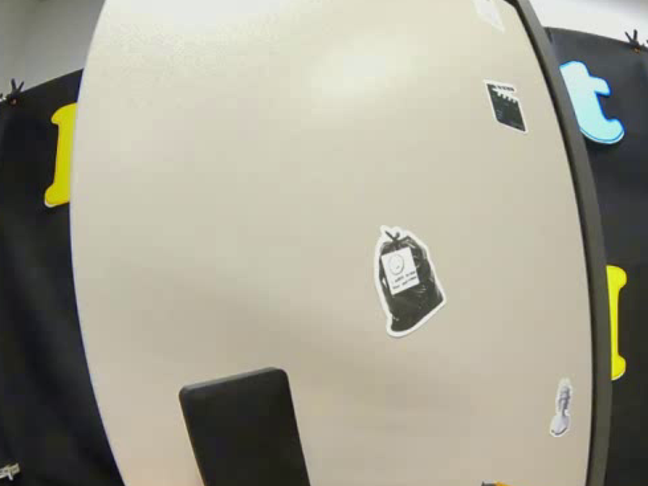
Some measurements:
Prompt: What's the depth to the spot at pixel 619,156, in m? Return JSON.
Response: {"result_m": 0.882}

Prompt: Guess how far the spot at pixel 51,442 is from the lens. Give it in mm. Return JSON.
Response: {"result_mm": 775}

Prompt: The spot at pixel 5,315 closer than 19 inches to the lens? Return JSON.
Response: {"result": false}

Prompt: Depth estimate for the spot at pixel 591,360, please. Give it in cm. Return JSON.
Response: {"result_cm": 30.3}

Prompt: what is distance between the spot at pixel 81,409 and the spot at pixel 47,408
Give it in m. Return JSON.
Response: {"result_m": 0.102}

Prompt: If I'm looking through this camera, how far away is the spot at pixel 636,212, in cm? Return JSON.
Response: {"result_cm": 86.2}

